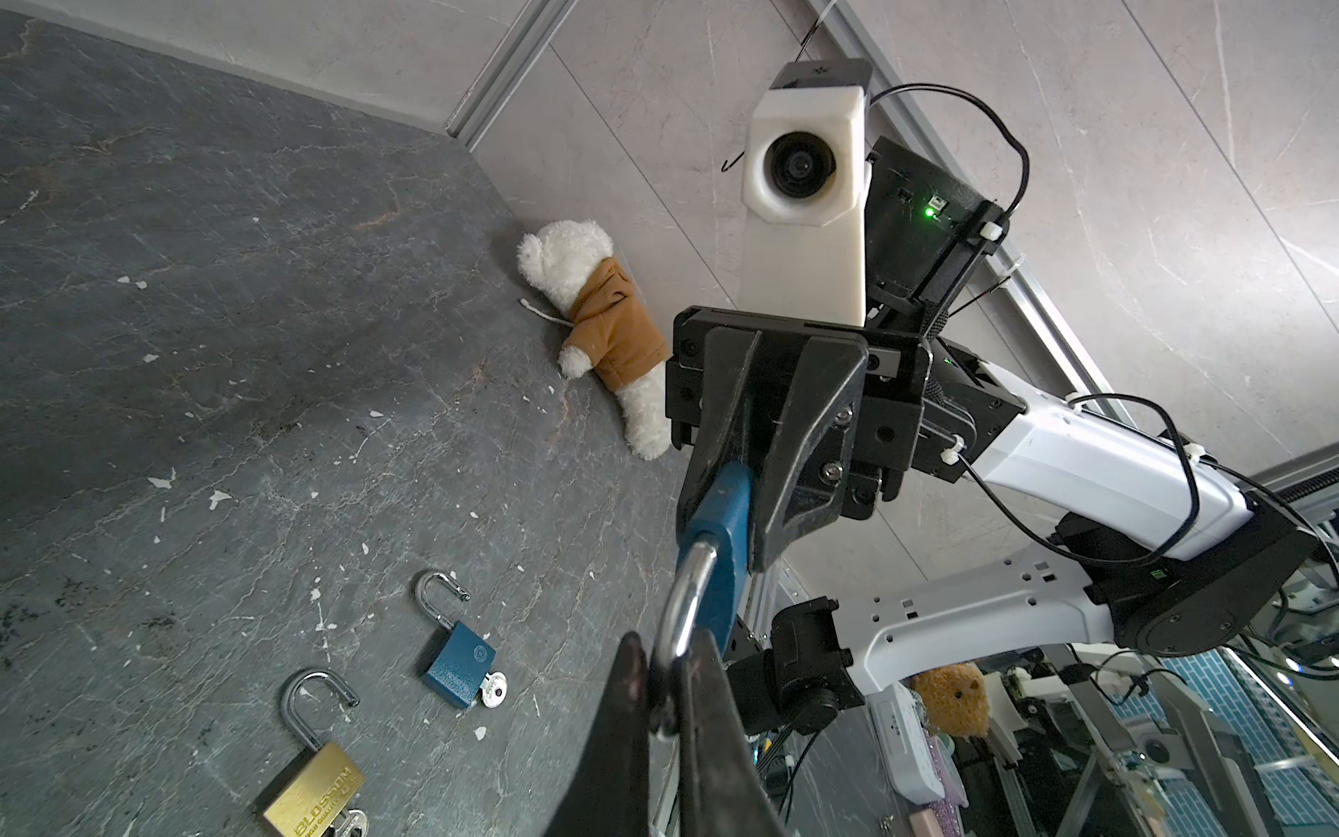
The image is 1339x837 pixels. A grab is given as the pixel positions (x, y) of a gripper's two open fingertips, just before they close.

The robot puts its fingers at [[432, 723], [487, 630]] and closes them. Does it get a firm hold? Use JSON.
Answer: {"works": true}

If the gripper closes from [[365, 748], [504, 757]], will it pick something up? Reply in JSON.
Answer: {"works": false, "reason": "misses"}

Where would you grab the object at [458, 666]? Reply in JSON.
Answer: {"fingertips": [[416, 727], [477, 608]]}

